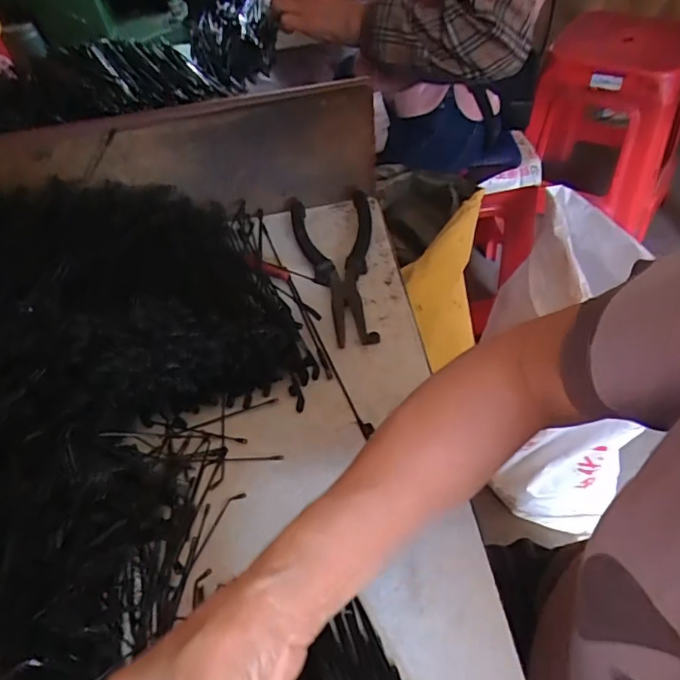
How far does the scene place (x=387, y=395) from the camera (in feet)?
1.309

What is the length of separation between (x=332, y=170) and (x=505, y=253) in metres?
0.702

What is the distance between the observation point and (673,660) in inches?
8.22

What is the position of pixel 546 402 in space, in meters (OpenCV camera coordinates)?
(0.117, 0.035, 0.303)

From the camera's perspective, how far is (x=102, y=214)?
18.16 inches

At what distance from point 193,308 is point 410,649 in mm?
271

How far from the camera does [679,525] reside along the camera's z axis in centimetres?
21.7

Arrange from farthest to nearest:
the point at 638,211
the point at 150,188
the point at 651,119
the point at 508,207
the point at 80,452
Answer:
the point at 638,211 → the point at 651,119 → the point at 508,207 → the point at 150,188 → the point at 80,452

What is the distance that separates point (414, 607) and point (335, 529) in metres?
0.100

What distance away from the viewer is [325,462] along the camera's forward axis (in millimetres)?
372

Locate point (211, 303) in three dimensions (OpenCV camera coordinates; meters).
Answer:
(-0.101, -0.029, 0.421)

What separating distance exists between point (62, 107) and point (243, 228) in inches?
12.01

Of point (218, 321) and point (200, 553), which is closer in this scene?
point (200, 553)

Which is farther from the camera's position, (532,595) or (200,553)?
(532,595)

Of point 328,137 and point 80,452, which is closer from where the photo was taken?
point 80,452

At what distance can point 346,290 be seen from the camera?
468mm

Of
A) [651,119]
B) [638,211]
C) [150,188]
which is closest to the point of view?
[150,188]

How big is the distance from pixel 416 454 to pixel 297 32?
0.696 m

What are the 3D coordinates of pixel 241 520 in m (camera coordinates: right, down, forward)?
(-0.065, 0.119, 0.355)

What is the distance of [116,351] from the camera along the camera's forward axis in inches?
14.55

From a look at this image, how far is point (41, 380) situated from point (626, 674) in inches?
14.19

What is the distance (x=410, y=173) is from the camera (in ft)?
2.625

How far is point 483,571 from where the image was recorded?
323 mm
